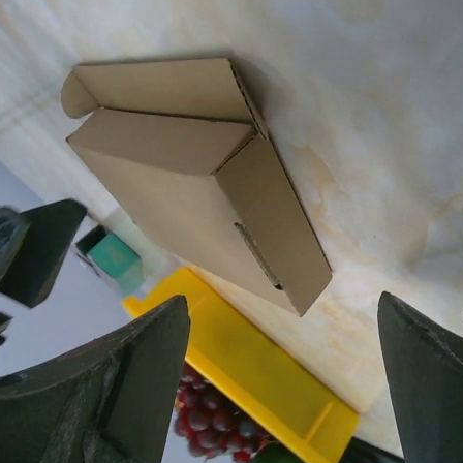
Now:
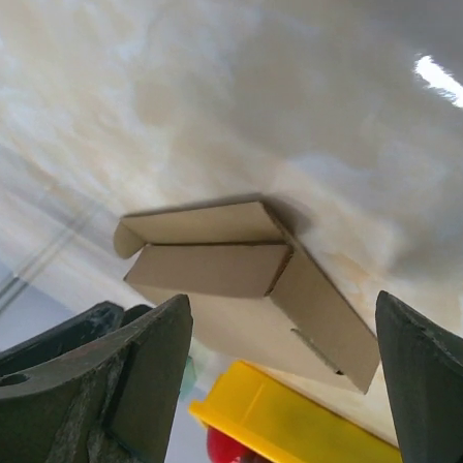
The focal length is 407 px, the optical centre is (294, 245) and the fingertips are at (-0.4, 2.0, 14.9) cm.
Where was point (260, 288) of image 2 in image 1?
[209, 167]
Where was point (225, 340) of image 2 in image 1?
[167, 232]
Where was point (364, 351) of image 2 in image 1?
[309, 268]
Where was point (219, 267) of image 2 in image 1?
[171, 139]
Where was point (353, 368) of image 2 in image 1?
[295, 284]
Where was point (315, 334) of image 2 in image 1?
[260, 235]
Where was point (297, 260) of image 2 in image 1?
[258, 145]
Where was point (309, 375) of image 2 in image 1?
[249, 287]
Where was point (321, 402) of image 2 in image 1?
[260, 326]
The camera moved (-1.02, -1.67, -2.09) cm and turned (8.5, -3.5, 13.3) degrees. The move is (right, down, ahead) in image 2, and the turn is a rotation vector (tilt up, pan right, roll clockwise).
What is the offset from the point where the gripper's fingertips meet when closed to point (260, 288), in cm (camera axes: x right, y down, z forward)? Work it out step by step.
Same point in image 1: (209, 167)
Lens distortion: small
Without the rotation = (209, 167) rotated by (-8.5, 3.5, -13.3) degrees = (227, 246)
Disparity in y = 246 - 288 = -42 px
Pixels from centre = 246 - 245 = 1 px
Depth = (focal length * move down - pixels from centre * move ahead) / disparity = (407 * (-1.67) - 1 * (-2.09)) / (-42) = (-679.69 - (-2.09)) / (-42) = -677.6 / (-42) = 16.1 cm
Right of the camera = (x - centre x) * depth / focal length = (260 - 294) * 16.1 / 407 = -1.3 cm
Down from the camera = (y - centre y) * depth / focal length = (288 - 245) * 16.1 / 407 = 1.7 cm
From the fingertips = (right, down, depth) - fingertips = (-1.3, 1.7, 16.1) - (-0.4, 2.0, 14.9) = (-0.9, -0.3, 1.2) cm
Would the fingertips close on that exact spot? maybe
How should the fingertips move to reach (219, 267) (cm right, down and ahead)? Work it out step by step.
Same point in image 1: (171, 139)
Lens distortion: small
Without the rotation = (171, 139) rotated by (-8.5, 3.5, -13.3) degrees = (187, 229)
Disparity in y = 229 - 267 = -38 px
Pixels from centre = 229 - 245 = -16 px
Depth = (focal length * move down - pixels from centre * move ahead) / disparity = (407 * (-1.67) - (-16) * (-2.09)) / (-38) = (-679.69 - 33.44) / (-38) = -713.13 / (-38) = 18.8 cm
Right of the camera = (x - centre x) * depth / focal length = (219 - 294) * 18.8 / 407 = -3.5 cm
Down from the camera = (y - centre y) * depth / focal length = (267 - 245) * 18.8 / 407 = 1.0 cm
From the fingertips = (right, down, depth) - fingertips = (-3.5, 1.0, 18.8) - (-0.4, 2.0, 14.9) = (-3.1, -1.0, 3.9) cm
Would the fingertips close on that exact spot? no
